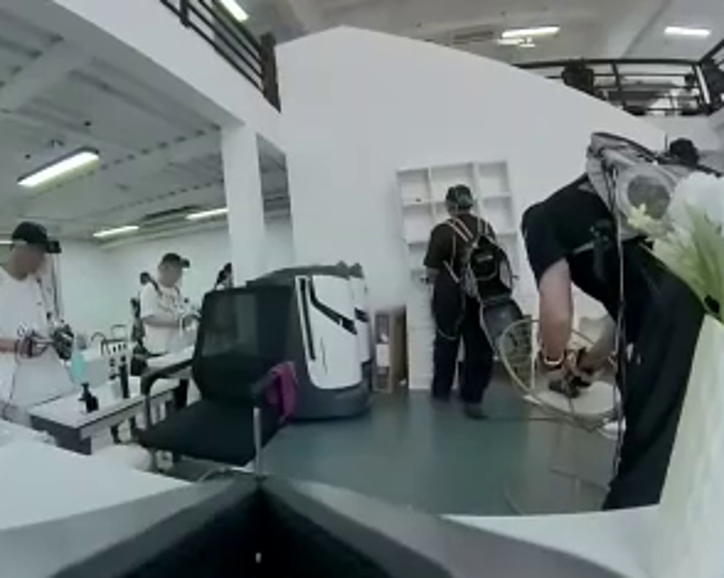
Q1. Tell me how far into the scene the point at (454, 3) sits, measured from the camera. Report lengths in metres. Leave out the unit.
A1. 6.47

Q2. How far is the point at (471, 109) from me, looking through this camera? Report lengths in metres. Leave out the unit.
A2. 3.50

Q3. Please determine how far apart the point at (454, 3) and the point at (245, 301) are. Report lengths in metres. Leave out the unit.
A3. 7.75

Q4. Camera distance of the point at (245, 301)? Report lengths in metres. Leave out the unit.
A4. 1.74

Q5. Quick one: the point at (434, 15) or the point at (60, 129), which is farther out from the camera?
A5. point at (434, 15)

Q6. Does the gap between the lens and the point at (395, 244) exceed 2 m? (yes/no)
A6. Yes

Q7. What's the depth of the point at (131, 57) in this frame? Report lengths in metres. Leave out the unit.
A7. 1.69

